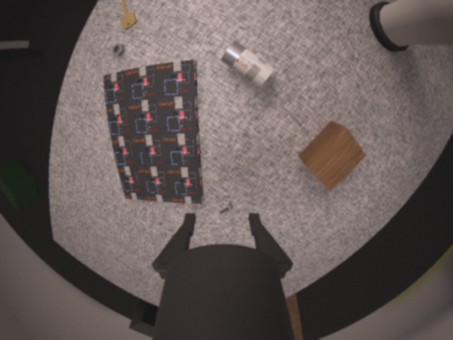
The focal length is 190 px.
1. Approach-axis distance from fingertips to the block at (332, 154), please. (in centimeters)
Roughly 7.1 centimeters ahead of the tips.
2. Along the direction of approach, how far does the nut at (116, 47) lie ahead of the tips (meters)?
0.141 meters more.
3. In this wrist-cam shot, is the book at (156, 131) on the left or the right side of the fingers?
The answer is left.
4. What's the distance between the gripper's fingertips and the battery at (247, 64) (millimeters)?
roughly 174 millimeters
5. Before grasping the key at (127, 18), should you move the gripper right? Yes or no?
No
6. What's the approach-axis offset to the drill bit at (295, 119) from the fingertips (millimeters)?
The drill bit at (295, 119): 120 millimeters.
